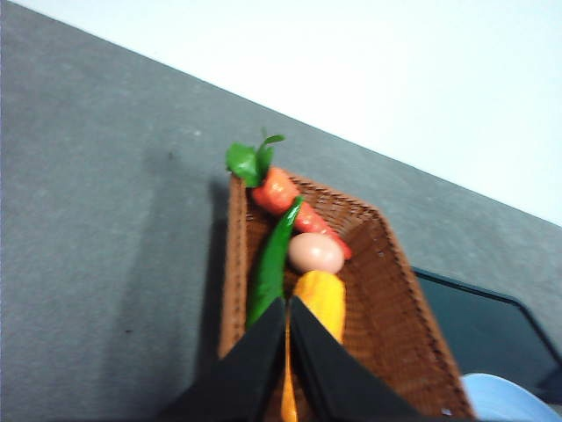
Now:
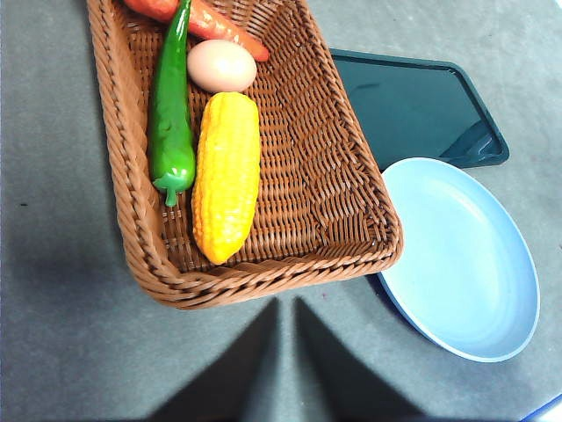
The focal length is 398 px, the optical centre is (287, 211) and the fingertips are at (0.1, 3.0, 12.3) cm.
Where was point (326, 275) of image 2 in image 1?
out of view
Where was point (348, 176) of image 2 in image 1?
[425, 371]
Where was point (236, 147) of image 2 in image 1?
[325, 314]
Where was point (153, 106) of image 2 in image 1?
[257, 272]
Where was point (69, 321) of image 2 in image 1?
out of view
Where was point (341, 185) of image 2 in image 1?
[417, 381]
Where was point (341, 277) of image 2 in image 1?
out of view
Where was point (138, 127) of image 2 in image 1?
[244, 283]
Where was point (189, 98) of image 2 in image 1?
[283, 274]
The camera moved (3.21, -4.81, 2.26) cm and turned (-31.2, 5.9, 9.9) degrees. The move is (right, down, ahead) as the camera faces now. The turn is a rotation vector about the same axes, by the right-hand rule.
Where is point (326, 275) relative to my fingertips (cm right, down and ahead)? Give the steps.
Match in image 1: out of view, so can't triangulate
Depth ≈ 25.8 cm
Right of the camera = (x − centre x) × depth / focal length = (326 − 287) × 25.8 / 398 = 2.5 cm
Down from the camera = (y − centre y) × depth / focal length = (275 − 211) × 25.8 / 398 = 4.1 cm
From the fingertips = (right, down, depth) − fingertips = (2.5, 4.1, 25.8) − (0.1, 3.0, 12.3) = (2.4, 1.1, 13.5) cm
Would closing now pinch that exact spot? no
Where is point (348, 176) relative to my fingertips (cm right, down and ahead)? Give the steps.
Match in image 1: (425, 371)
Lens distortion: small
Corrected for the turn = (425, 371) rotated by (31.2, -5.9, -9.9) degrees = (380, 125)
Parallax in y = 125 − 176 = -51 px
Pixels from centre = 125 − 211 = -86 px
Depth = (focal length × move down − pixels from centre × move ahead) / parallax = (398 × (-4.81) − (-86) × 2.26) / (-51) = (-1914.38 − (-194.36)) / (-51) = -1720.02 / (-51) = 33.7 cm
Right of the camera = (x − centre x) × depth / focal length = (348 − 287) × 33.7 / 398 = 5.2 cm
Down from the camera = (y − centre y) × depth / focal length = (176 − 211) × 33.7 / 398 = -3.0 cm
From the fingertips = (right, down, depth) − fingertips = (5.2, -3.0, 33.7) − (0.1, 3.0, 12.3) = (5.1, -6.0, 21.4) cm
Would closing now pinch that exact spot? no
